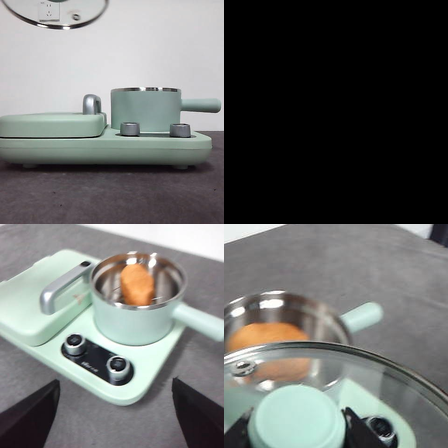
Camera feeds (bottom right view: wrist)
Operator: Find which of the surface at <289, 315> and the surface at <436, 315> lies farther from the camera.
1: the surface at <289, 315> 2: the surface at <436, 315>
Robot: 2: the surface at <436, 315>
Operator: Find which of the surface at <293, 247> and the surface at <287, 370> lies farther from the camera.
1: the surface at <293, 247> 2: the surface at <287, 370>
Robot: 1: the surface at <293, 247>
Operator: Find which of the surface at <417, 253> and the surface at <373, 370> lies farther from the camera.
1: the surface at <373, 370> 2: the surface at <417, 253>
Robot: 2: the surface at <417, 253>
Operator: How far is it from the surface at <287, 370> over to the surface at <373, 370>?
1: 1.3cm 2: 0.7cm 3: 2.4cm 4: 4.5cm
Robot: 4: 4.5cm
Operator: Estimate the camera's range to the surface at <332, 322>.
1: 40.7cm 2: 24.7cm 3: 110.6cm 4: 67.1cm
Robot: 1: 40.7cm
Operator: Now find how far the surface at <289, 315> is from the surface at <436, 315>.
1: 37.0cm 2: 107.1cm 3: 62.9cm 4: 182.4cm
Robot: 1: 37.0cm
